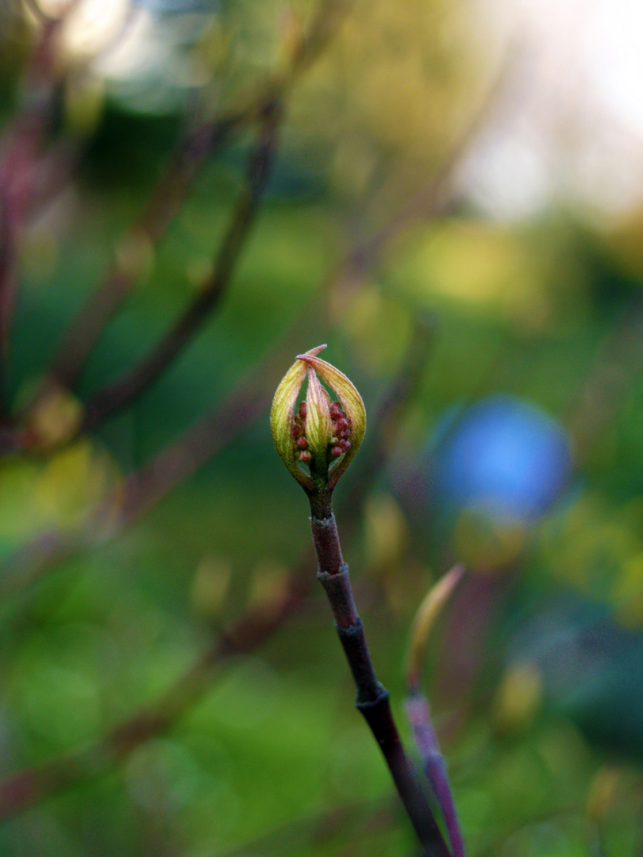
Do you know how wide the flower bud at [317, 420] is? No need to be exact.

1 centimetre

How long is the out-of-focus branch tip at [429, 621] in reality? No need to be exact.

2 centimetres

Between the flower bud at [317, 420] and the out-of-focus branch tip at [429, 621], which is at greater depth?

The out-of-focus branch tip

